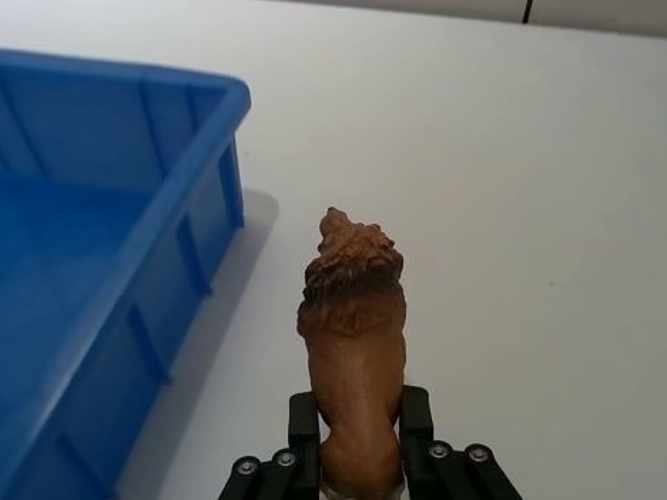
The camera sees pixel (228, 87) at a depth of 10 inches.
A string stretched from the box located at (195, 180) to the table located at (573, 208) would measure 8 inches.
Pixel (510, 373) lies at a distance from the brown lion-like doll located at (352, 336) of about 4 inches.
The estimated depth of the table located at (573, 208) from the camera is 12 inches.
